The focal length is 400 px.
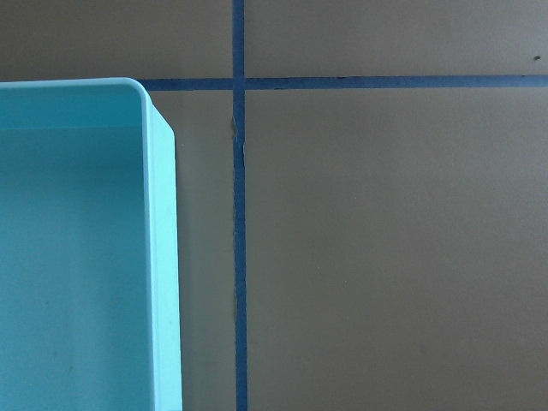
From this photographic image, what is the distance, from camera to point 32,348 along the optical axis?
34.7 centimetres

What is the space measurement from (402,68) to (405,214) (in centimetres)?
12.8

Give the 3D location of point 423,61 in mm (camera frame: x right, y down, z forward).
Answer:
(129, -125, 345)

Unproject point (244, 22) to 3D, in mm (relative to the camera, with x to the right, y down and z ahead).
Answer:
(-27, -158, 344)

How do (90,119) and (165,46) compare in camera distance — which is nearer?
(90,119)

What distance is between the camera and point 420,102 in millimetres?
346

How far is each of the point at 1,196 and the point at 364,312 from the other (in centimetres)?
33.3

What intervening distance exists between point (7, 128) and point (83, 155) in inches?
2.68

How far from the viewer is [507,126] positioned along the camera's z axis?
0.347 meters

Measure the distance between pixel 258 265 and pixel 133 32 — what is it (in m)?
0.229

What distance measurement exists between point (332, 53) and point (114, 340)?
0.315 meters

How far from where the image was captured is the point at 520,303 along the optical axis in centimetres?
35.0

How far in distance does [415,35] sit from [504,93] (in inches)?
3.68

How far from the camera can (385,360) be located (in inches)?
13.81

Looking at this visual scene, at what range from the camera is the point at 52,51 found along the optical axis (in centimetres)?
34.2

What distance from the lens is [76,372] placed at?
1.139 feet

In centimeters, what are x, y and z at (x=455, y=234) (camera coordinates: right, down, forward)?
(15.9, 2.6, 34.9)

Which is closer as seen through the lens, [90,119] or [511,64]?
[90,119]

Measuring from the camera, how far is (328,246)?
34.8 cm

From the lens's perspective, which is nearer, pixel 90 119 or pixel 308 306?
pixel 90 119

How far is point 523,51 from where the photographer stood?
0.346 meters
